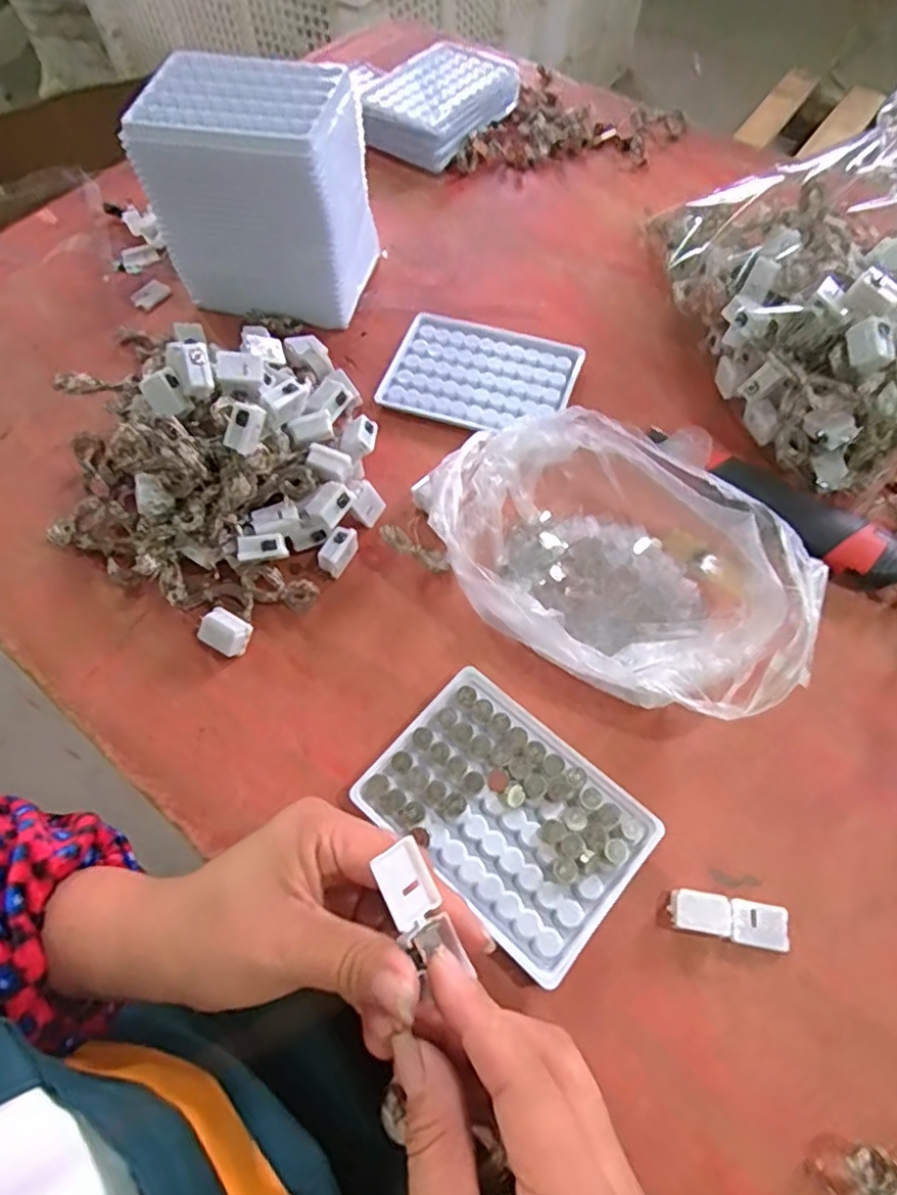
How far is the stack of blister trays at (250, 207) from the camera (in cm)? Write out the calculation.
Endpoints: (245, 56), (245, 315)
Physical size ~ 18.5 cm
Size in pixels = 315 - 56 = 259 px
Focal length ~ 650 px
Depth = focal length * physical size / size in pixels = 650 * 18.5 / 259 = 46.4 cm
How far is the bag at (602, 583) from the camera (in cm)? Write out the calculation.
Endpoints: (440, 462), (808, 682)
Physical size ~ 24.3 cm
Size in pixels = sqrt((808 - 440)**2 + (682 - 462)**2) = 429 px
Depth = focal length * physical size / size in pixels = 650 * 24.3 / 429 = 36.8 cm
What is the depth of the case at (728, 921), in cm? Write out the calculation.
Endpoints: (666, 907), (788, 931)
Physical size ~ 6.0 cm
Size in pixels = sqrt((788 - 666)**2 + (931 - 907)**2) = 124 px
Depth = focal length * physical size / size in pixels = 650 * 6.0 / 124 = 31.5 cm
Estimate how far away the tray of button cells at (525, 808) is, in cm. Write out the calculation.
Endpoints: (409, 724), (609, 913)
Physical size ~ 13.8 cm
Size in pixels = sqrt((609 - 409)**2 + (913 - 724)**2) = 275 px
Depth = focal length * physical size / size in pixels = 650 * 13.8 / 275 = 32.6 cm
